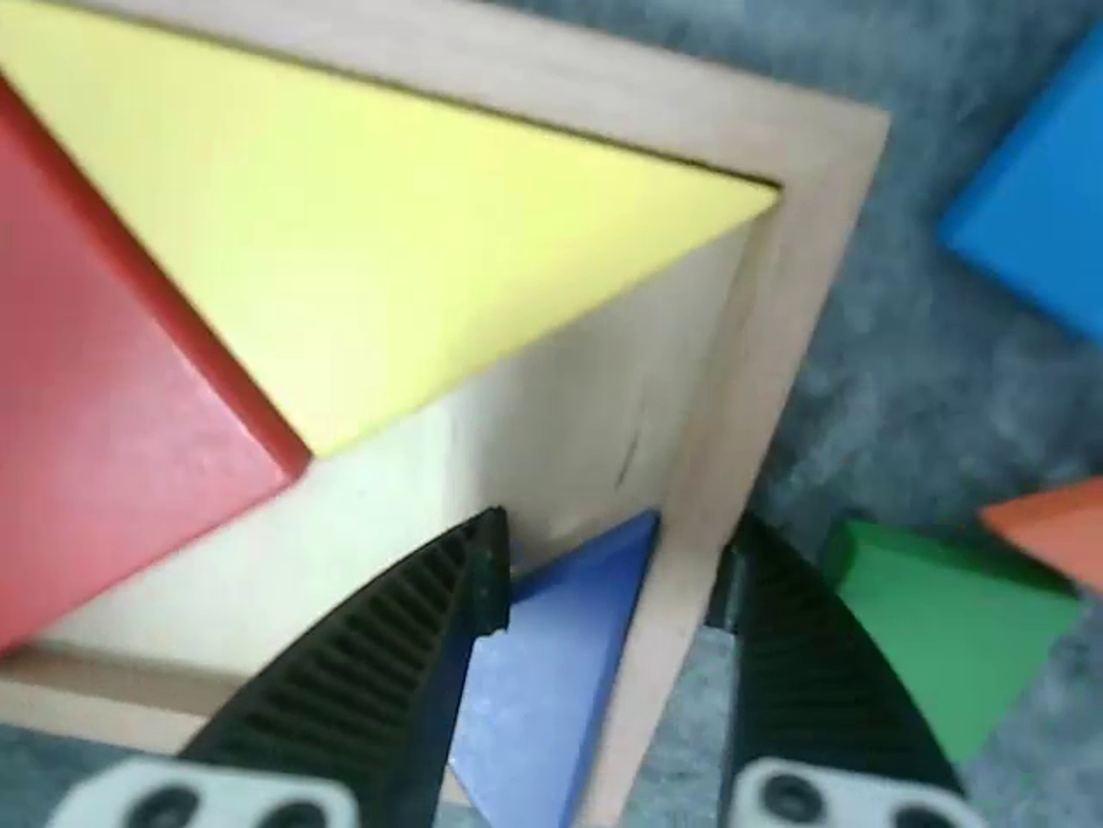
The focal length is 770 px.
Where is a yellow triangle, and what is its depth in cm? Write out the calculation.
Position in the image: (373, 240)
Opposite edges: (301, 434), (390, 88)
Size in pixels = √((390 - 301)² + (434 - 88)²) = 357 px
Physical size ≈ 4.6 cm
Depth = focal length · physical size / size in pixels = 770 · 4.6 / 357 = 9.9 cm
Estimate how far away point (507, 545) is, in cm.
11.6
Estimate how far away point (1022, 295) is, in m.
0.105
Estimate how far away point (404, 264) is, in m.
0.097
